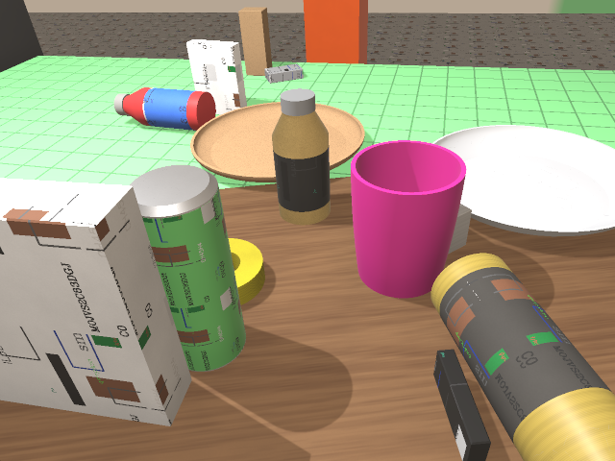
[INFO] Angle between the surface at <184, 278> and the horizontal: 90 degrees
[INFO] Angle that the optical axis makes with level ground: 36 degrees
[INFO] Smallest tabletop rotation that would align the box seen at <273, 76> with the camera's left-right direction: 18 degrees
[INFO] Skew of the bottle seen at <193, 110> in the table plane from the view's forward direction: 69 degrees
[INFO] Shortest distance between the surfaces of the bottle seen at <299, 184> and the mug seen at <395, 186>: 30 millimeters
